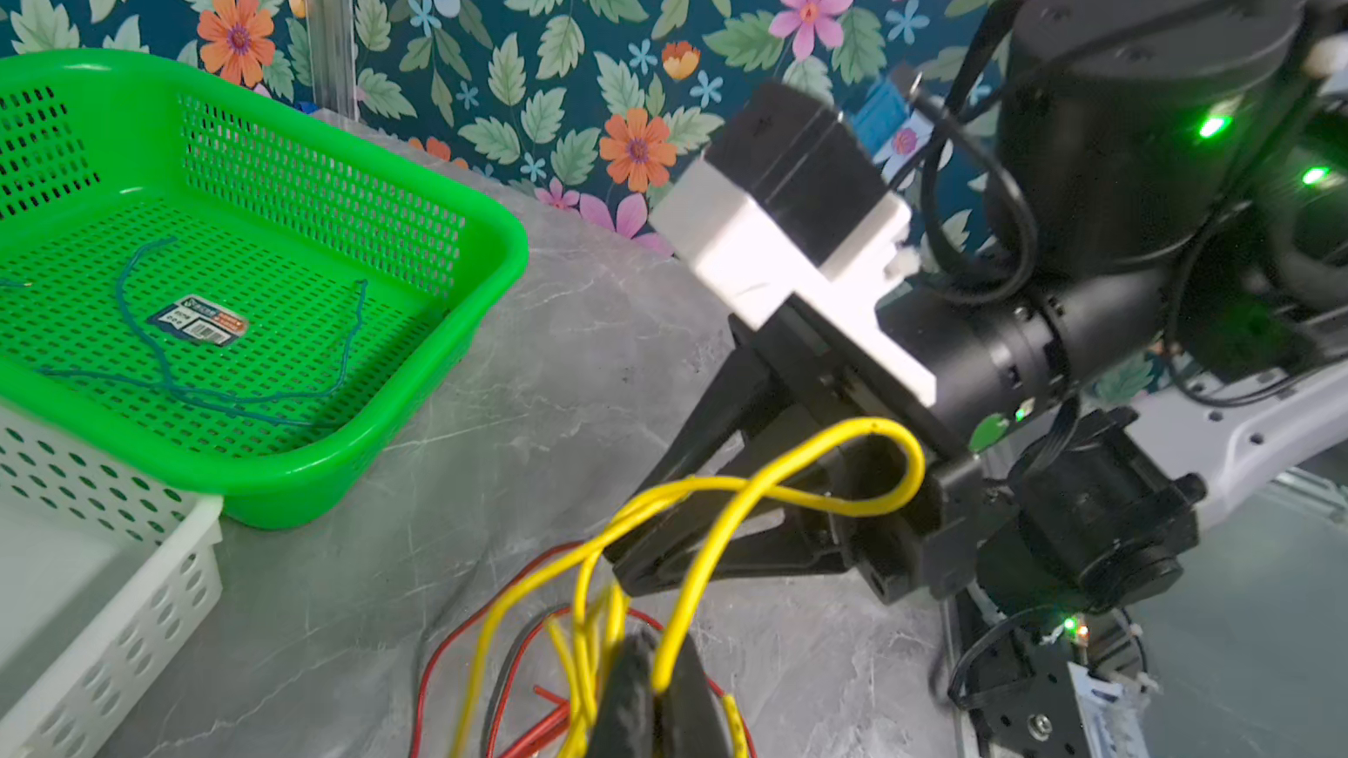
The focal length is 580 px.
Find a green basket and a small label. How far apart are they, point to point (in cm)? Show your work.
Green basket: at (36, 165), depth ≈ 41.7 cm
Small label: at (198, 321), depth ≈ 40.9 cm
Offset in the image plane ≈ 16.3 cm
Depth offset = 41.7 - 40.9 = 0.8 cm
Total distance = √(offset in the image plane² + depth offset²) = √(16.3² + 0.8²) = 16.3 cm
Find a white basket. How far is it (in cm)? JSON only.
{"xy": [36, 561], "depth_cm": 28.5}
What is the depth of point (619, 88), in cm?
63.4
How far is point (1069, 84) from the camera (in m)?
0.14
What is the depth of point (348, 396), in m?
0.40
